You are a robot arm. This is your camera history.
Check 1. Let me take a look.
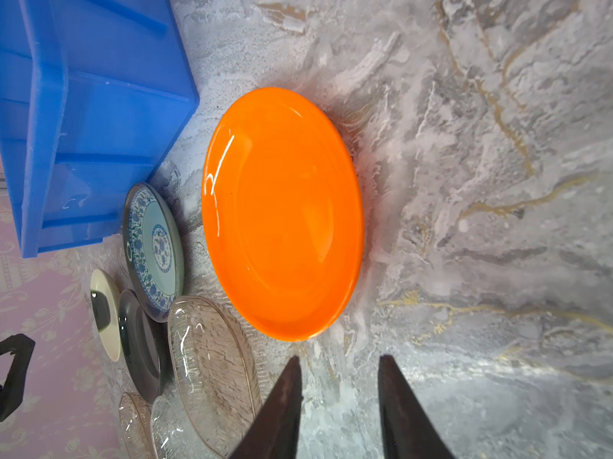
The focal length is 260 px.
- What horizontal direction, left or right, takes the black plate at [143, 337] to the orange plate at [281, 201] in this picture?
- right
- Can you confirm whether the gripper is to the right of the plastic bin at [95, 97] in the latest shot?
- yes
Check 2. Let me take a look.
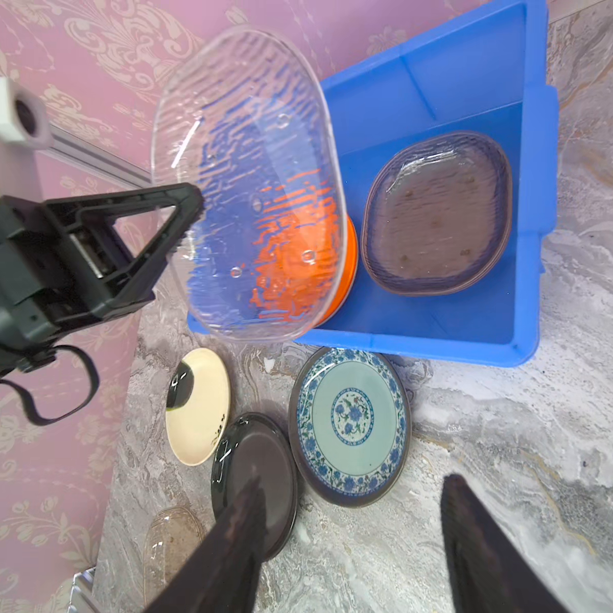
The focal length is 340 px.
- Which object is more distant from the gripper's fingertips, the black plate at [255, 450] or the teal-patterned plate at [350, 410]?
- the black plate
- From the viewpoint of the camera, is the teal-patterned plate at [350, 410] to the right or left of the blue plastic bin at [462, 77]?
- left
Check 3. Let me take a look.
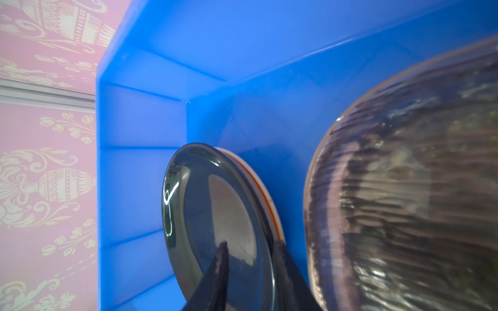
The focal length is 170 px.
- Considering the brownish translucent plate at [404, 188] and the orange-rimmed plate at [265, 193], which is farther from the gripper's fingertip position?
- the brownish translucent plate
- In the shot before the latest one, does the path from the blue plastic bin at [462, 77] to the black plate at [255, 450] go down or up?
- down
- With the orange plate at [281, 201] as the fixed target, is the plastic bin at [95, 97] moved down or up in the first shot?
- down
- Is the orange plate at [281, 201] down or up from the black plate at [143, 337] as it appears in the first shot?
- up
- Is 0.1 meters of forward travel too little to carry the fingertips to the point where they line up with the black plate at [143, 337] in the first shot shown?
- yes
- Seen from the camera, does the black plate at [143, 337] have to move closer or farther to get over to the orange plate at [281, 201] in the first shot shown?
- closer
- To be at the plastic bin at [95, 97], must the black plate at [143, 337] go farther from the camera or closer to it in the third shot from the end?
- closer
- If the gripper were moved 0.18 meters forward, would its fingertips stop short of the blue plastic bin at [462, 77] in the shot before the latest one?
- yes
